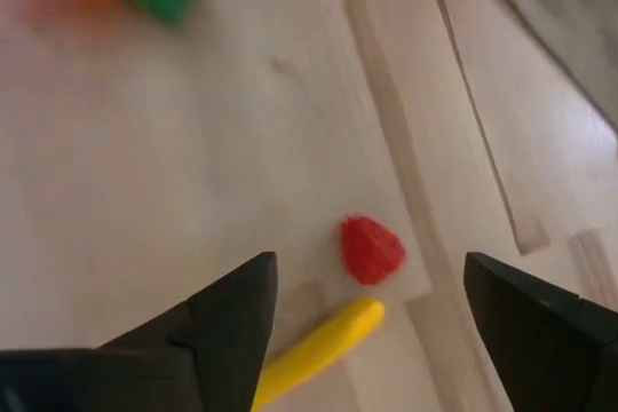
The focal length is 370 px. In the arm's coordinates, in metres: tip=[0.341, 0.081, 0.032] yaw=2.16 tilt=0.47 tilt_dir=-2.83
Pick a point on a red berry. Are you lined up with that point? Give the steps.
Red berry: pixel (371, 251)
Spot straight below the gripper: (363, 262)
Offset right in the image ~ 0.003 m
Offset up in the image ~ 0.004 m
Image right, in the arm's axes = (cos(yaw), sin(yaw)) = (cos(2.16), sin(2.16)) = (-0.556, 0.831)
Image up, in the arm's axes = (-sin(yaw), cos(yaw)) = (-0.831, -0.556)
Move = offset right * image right + offset up * image up = 0.003 * (-0.556, 0.831) + 0.004 * (-0.831, -0.556) = (-0.005, 0.000) m
New position = tip + move = (0.341, 0.081) + (-0.005, 0.000) = (0.336, 0.081) m
Distance to move = sqrt((-0.005)**2 + 0.000**2) = 0.005 m
Lined up (within 0.02 m)? 0.005 < 0.02, so yes
